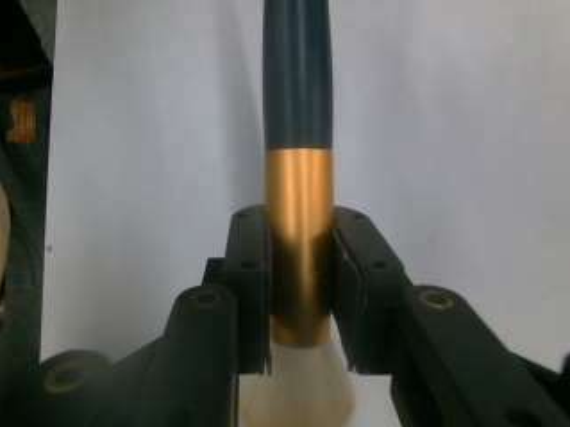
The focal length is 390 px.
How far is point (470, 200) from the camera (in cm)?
15.5
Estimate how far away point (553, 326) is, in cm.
13.9
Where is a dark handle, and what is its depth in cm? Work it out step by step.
Position in the image: (297, 111)
Opposite edges: (263, 75), (329, 75)
Size in pixels = 329 - 263 = 66 px
True size ~ 1.3 cm
Depth = focal length * true size / size in pixels = 390 * 1.3 / 66 = 7.7 cm
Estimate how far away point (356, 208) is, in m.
0.158
